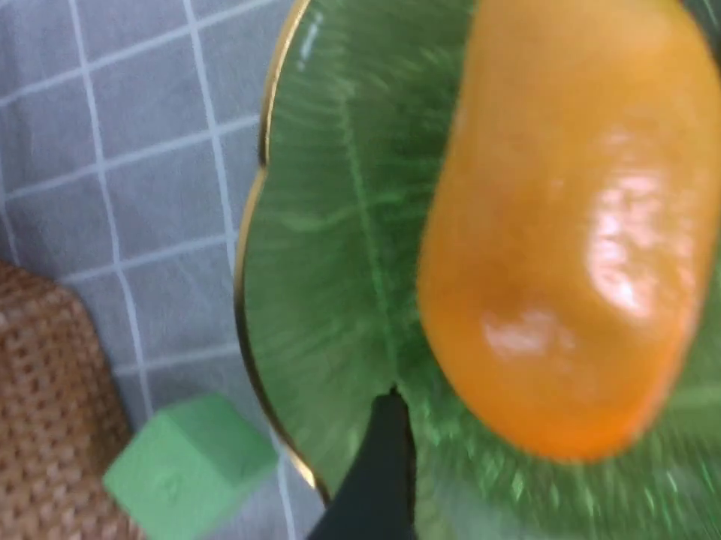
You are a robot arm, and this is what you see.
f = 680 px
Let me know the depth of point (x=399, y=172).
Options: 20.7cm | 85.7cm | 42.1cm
20.7cm
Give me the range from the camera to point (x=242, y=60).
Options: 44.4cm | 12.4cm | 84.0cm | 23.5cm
23.5cm
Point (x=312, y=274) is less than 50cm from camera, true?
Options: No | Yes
Yes
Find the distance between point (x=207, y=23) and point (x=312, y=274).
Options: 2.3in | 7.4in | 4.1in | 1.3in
4.1in
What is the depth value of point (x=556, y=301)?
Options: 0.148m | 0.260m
0.148m
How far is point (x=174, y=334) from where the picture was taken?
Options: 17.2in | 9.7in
9.7in
